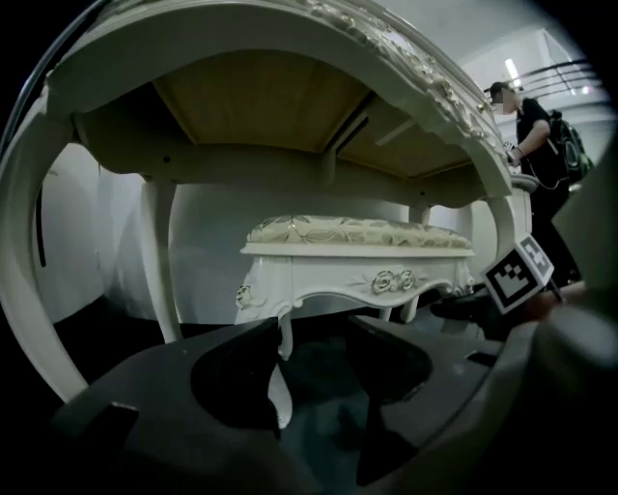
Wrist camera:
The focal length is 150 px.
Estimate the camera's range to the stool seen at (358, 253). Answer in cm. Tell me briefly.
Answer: I'd estimate 14.9 cm.
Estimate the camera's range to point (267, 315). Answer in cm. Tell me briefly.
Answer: I'd estimate 14.1 cm.
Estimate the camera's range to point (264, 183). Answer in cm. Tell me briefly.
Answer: I'd estimate 33.7 cm.
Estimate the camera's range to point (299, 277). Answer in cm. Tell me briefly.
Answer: I'd estimate 14.9 cm.
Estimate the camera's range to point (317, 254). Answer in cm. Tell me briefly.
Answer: I'd estimate 14.5 cm.
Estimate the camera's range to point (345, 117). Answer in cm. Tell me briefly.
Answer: I'd estimate 20.4 cm.
